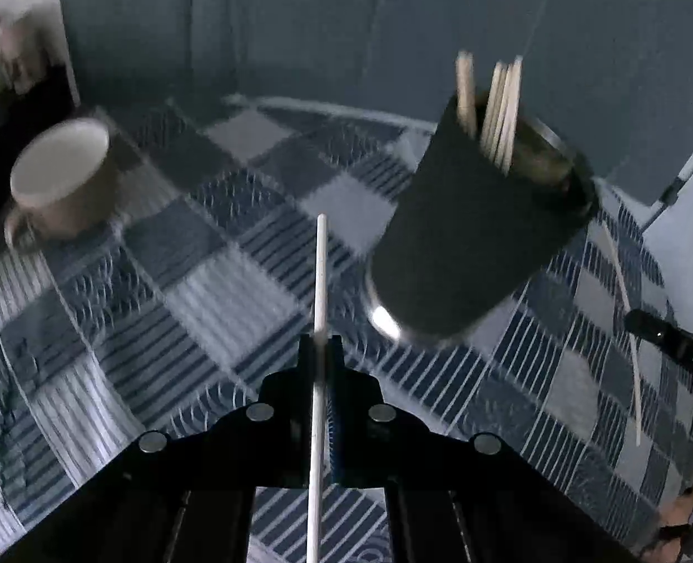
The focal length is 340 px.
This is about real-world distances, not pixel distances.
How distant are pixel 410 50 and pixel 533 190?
30.4 cm

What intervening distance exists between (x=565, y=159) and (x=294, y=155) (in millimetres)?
267

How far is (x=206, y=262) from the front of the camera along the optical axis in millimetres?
259

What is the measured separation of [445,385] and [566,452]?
15.6 cm

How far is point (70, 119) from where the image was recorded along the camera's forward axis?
30.4cm

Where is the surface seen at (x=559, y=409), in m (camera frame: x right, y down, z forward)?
(0.208, 0.126, 0.268)

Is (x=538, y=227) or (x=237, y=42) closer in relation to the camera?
(x=538, y=227)

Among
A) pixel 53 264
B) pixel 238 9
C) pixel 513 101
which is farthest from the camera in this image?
pixel 238 9

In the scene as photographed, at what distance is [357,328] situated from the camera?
0.26 metres

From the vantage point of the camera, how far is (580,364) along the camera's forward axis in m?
0.30

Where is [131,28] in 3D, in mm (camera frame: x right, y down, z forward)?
(-245, -295, 256)

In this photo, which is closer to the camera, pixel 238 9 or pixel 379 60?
pixel 238 9

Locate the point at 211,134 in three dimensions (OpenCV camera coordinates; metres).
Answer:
(-0.149, -0.164, 0.336)

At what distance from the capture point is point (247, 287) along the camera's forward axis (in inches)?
10.16

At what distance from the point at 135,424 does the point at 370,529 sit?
17.3 centimetres

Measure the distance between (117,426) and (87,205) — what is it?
0.563 feet

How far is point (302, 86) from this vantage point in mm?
374

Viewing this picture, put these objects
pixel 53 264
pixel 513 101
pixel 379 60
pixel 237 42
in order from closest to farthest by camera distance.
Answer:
pixel 513 101, pixel 53 264, pixel 237 42, pixel 379 60

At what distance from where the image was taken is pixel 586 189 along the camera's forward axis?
6.62 inches

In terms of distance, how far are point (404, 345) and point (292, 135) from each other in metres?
0.26

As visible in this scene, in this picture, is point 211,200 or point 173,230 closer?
point 173,230

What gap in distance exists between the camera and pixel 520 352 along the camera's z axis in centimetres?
29.0

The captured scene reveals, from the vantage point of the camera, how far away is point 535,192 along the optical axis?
137mm
